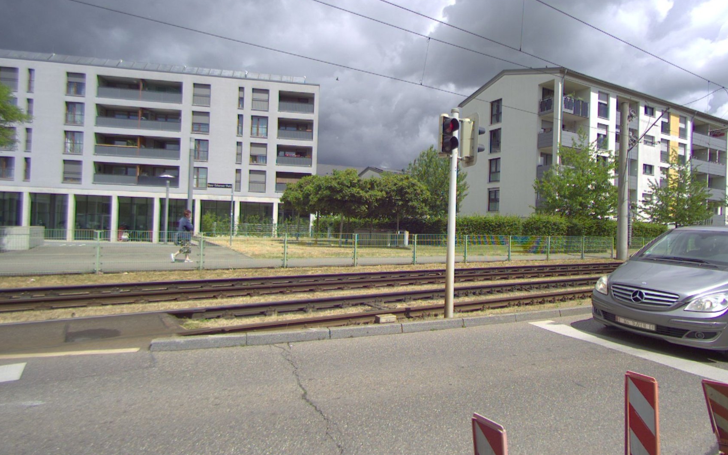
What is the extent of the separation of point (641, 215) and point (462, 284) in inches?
1320

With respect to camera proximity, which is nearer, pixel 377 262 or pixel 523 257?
pixel 377 262

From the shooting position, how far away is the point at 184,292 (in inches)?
347

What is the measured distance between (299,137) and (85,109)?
68.6 feet

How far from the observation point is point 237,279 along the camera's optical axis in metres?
10.8

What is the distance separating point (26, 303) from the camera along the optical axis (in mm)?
7491

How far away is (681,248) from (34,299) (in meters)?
10.9

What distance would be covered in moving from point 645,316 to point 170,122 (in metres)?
46.7

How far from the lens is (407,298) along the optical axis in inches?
360

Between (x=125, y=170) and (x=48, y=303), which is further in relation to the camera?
(x=125, y=170)

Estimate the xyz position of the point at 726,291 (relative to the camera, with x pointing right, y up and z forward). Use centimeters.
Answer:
(426, -72, 485)

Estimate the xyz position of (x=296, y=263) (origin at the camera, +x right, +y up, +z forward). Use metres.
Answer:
(-2.22, -1.15, 14.06)

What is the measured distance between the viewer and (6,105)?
14684 millimetres

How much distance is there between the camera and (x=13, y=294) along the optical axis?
8529 millimetres

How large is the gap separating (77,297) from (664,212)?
4259 cm

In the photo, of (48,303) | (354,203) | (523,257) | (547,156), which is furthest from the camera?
(547,156)

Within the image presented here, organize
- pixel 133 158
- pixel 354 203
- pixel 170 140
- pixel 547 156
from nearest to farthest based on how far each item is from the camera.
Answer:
pixel 354 203
pixel 547 156
pixel 133 158
pixel 170 140

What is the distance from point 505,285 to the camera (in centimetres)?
1088

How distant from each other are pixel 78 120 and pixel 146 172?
7.57 metres

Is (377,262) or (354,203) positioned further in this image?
(354,203)

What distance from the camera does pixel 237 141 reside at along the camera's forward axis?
44.8 meters

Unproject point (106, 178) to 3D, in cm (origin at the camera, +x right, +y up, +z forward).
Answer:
(-2585, 476, 4322)

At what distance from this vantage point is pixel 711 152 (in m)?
46.4
